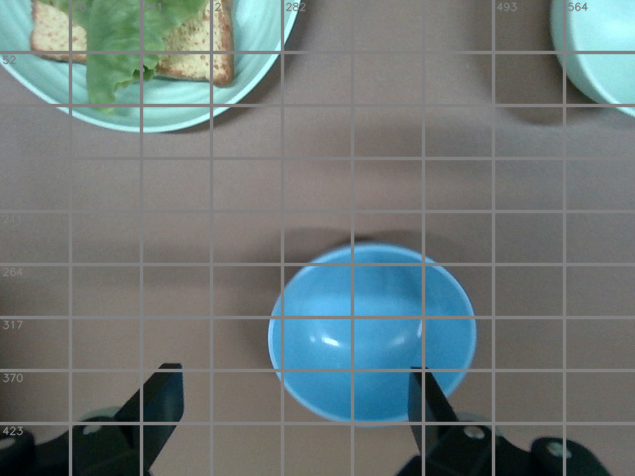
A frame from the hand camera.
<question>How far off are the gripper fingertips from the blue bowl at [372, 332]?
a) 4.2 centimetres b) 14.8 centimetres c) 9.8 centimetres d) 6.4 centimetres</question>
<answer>b)</answer>
